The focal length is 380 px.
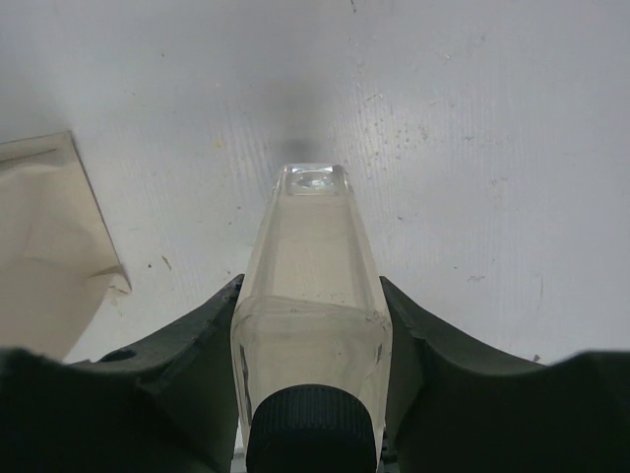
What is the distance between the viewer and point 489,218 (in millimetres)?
349

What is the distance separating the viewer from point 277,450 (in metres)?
0.088

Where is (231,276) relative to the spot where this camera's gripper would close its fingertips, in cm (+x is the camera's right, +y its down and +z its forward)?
(-7.7, 1.7, 20.8)

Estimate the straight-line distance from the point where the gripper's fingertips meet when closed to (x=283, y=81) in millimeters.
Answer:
211

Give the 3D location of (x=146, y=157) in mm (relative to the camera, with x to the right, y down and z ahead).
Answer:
(-142, -68, 318)

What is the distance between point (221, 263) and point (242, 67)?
16.8 cm

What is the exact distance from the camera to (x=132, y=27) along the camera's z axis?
11.26 inches

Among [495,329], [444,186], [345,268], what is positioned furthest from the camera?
[495,329]

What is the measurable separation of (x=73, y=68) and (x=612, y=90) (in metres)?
0.435

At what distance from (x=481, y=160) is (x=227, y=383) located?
0.302 metres

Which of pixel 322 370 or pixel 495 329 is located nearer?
pixel 322 370

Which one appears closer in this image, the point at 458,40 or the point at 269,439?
the point at 269,439

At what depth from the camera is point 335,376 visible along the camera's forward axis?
100 millimetres

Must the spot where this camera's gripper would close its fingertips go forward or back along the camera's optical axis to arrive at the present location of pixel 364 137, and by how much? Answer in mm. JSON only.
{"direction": "forward", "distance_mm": 171}

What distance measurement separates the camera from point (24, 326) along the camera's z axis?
10.28 inches

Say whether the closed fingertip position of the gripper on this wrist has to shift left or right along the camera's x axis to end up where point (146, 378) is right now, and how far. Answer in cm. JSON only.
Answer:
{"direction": "left", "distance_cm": 2.3}

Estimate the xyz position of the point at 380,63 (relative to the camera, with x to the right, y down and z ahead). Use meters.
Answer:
(0.051, -0.139, 0.302)

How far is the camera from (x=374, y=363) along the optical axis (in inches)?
4.07

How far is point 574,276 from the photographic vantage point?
372mm

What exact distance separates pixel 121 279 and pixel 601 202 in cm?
44.7

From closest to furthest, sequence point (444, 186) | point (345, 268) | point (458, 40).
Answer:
point (345, 268), point (458, 40), point (444, 186)

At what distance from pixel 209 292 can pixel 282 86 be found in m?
0.195

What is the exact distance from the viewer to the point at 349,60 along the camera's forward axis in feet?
0.985

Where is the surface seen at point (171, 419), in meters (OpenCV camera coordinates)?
(-0.024, 0.030, 0.063)

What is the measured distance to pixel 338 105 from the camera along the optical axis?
31.1cm

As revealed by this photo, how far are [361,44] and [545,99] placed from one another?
0.161 m

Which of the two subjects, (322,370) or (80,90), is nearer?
(322,370)
